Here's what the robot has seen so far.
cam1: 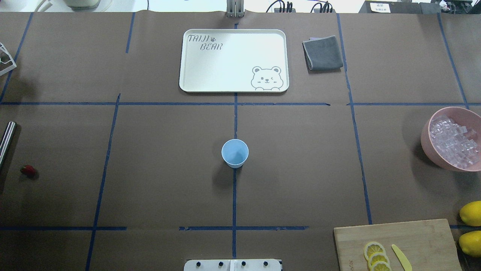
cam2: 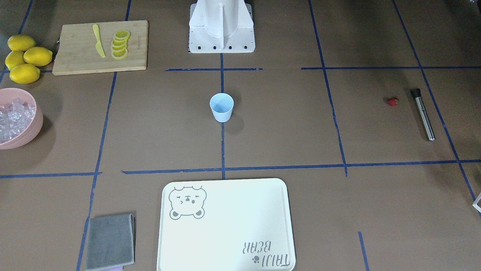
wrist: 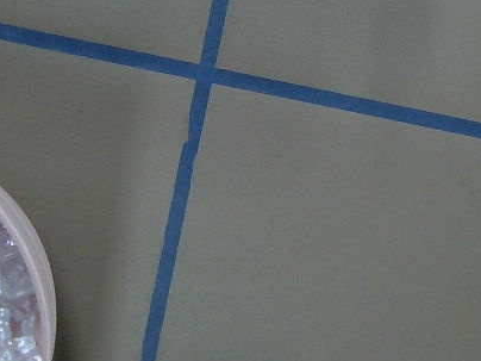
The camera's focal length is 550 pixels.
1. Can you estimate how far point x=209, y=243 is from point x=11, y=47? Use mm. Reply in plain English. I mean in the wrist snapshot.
In the real scene, point x=11, y=47 and point x=209, y=243 are separated by 172 millimetres, point to point.
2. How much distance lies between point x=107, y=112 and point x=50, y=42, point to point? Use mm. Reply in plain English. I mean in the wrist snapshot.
The direct distance between point x=107, y=112 and point x=50, y=42 works out to 55 millimetres.
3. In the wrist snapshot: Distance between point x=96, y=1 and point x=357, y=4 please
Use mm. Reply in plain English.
A straight line from point x=96, y=1 to point x=357, y=4 would be 162 millimetres long.
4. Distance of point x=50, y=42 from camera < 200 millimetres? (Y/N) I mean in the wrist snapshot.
N
